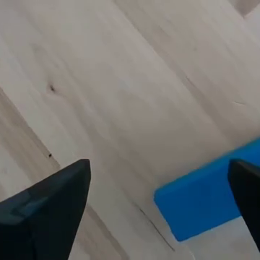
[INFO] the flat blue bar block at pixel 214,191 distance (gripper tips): 35 mm
